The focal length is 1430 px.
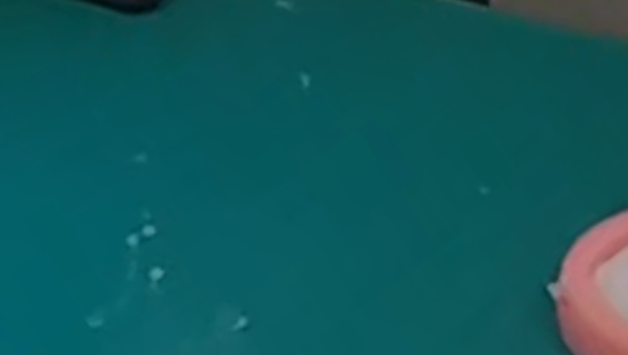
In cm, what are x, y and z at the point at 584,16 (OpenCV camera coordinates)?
(22.5, -13.4, 118.4)

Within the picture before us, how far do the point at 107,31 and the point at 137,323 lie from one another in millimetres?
231

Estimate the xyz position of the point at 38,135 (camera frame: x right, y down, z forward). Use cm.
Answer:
(-12.8, -1.9, 67.4)

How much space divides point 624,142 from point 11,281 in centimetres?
27.8

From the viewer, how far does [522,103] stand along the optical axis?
686 mm

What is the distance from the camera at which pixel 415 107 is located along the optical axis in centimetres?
68.9

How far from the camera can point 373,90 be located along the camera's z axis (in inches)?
27.62

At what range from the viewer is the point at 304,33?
0.74 m

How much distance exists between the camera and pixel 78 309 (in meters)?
0.57

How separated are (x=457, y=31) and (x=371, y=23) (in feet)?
0.15

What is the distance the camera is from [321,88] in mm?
704

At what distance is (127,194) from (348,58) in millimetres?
147

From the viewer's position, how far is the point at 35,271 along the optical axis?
58.9 cm

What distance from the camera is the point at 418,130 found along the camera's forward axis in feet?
2.22

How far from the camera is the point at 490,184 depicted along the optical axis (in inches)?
25.54

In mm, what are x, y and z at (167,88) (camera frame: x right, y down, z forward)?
(-72, -44, 713)

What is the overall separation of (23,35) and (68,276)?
198 millimetres
